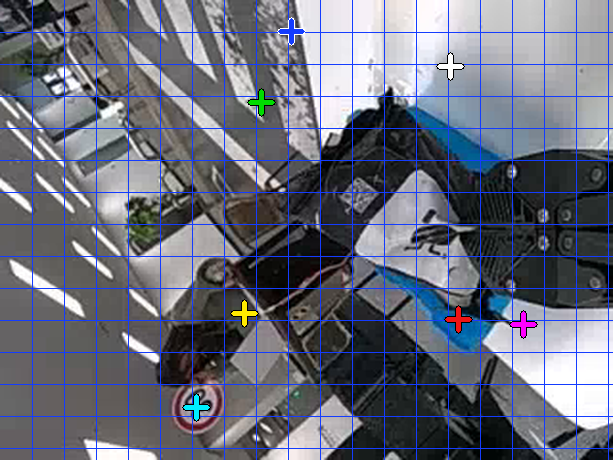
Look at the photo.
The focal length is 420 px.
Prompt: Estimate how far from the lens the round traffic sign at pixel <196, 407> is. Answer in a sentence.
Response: The round traffic sign at pixel <196, 407> sits about 353 centimeters away.

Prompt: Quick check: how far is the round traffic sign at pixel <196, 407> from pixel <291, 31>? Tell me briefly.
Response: Roughly 299 centimeters.

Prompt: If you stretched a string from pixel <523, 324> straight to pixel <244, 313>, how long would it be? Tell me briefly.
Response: Approximately 172 centimeters.

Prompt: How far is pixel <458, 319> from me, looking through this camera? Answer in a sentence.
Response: Its depth is about 59 centimeters.

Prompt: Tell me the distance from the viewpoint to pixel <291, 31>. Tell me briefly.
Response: Estimated at 209 centimeters.

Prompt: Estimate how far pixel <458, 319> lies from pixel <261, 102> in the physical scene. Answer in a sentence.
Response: They're about 269 centimeters apart.

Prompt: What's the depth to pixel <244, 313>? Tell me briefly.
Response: Somewhere near 214 centimeters.

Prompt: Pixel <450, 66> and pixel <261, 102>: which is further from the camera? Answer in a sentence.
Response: Pixel <261, 102> sits farther back.

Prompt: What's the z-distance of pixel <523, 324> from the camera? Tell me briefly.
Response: Somewhere near 56 centimeters.

